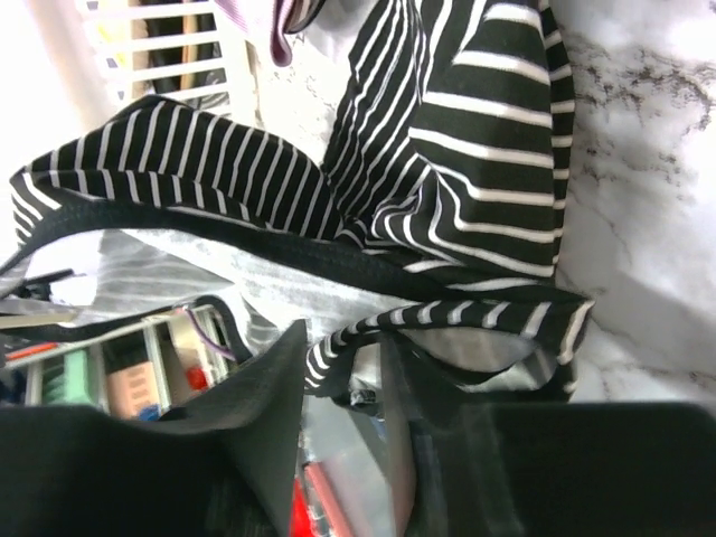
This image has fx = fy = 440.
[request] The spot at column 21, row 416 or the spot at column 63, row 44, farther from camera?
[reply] The spot at column 63, row 44
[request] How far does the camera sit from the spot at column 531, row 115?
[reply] Roughly 9.8 cm
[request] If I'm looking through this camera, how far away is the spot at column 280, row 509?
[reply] Roughly 8.7 cm
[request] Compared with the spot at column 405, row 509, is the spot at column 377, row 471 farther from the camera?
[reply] Yes
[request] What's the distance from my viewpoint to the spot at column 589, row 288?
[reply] Roughly 14.0 cm
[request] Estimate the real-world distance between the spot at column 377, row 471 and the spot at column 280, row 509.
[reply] Roughly 38.5 cm
